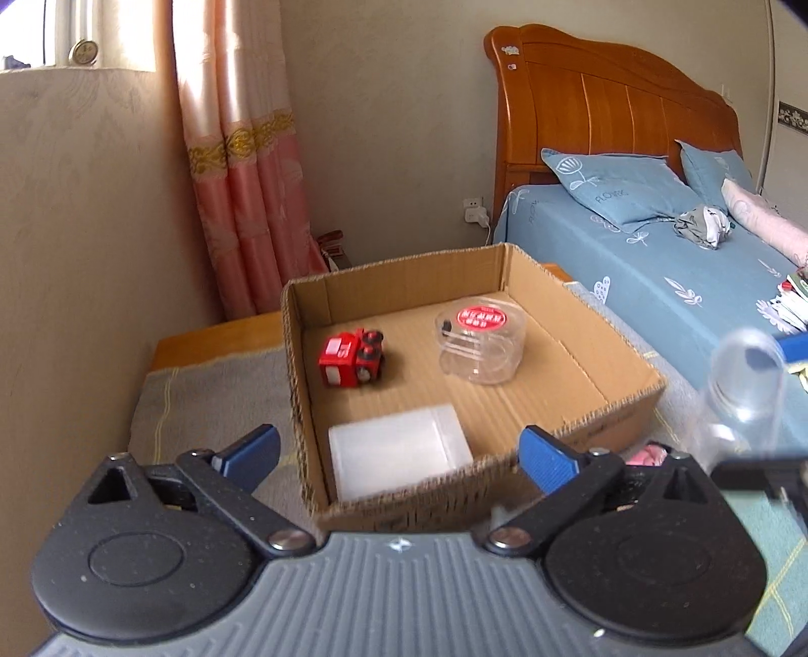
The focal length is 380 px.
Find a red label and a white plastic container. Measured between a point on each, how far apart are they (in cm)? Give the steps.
Red label: pixel (482, 318), depth ≈ 32.1 cm
White plastic container: pixel (399, 458), depth ≈ 21.7 cm
Difference in the image plane ≈ 11.4 cm
Depth difference = 32.1 − 21.7 = 10.4 cm
Distance = √(difference in the image plane² + depth difference²) = √(11.4² + 10.4²) = 15.4 cm
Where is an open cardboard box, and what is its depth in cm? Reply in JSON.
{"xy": [626, 400], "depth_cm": 20.9}
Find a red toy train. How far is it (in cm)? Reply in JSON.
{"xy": [352, 358], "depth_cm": 30.6}
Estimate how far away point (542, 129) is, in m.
1.106
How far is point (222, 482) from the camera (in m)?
0.081
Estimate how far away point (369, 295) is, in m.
0.392
